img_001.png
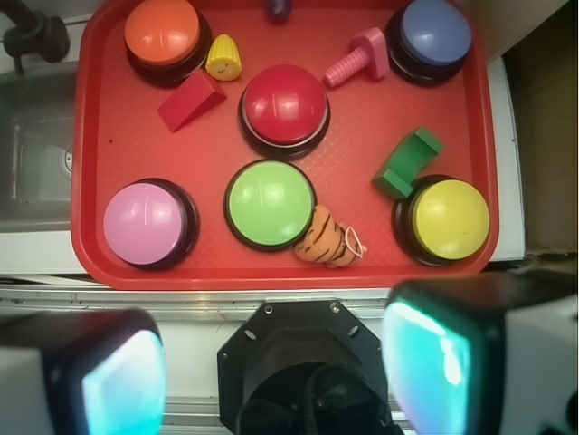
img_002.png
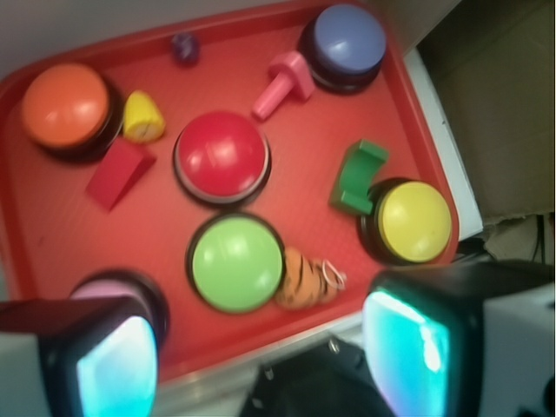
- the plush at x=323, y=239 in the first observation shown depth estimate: 25.0 cm
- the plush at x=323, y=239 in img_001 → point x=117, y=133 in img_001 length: 22.9 cm
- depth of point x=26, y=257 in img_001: 28.8 cm
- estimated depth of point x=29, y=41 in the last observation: 22.5 cm
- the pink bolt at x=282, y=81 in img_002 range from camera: 26.0 cm
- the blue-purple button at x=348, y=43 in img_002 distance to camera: 25.9 cm
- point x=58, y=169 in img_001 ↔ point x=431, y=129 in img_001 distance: 38.5 cm
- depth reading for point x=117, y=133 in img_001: 29.5 cm
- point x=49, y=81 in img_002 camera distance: 22.7 cm
